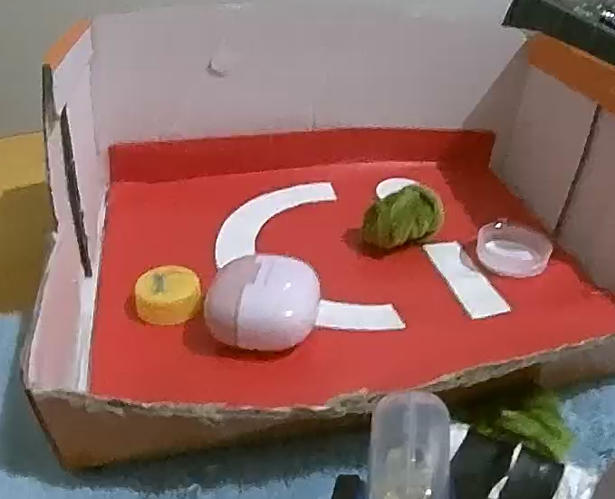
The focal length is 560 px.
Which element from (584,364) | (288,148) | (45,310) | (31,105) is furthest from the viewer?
(31,105)

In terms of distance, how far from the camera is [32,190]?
35.0 centimetres

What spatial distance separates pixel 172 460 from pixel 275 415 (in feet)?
0.188

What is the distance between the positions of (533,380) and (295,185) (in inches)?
7.74

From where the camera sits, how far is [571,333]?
235mm

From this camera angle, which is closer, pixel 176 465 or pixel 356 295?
pixel 176 465

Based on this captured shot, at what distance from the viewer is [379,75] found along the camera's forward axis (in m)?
0.339

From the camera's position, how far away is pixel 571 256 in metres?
0.299

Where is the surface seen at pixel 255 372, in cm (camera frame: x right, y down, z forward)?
(-2.1, 4.7, 21.4)

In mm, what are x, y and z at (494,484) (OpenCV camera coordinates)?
(60, 75, 160)

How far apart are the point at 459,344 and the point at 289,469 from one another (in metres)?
0.094

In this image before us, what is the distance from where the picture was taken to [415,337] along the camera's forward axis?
0.234 meters

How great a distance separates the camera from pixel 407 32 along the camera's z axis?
12.87 inches

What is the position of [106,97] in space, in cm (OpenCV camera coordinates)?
(-11.8, -9.1, 30.1)

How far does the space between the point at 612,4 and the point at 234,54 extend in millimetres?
1228

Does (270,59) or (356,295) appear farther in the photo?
(270,59)

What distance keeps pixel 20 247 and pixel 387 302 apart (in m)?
0.212

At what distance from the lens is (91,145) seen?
0.293m

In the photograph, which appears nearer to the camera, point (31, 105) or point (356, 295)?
point (356, 295)

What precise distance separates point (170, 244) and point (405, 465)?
0.685ft

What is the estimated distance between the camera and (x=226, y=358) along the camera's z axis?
22.0 cm

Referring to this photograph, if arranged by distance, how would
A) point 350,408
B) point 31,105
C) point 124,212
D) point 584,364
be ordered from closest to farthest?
point 350,408 → point 584,364 → point 124,212 → point 31,105

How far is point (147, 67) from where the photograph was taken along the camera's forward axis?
11.84 inches
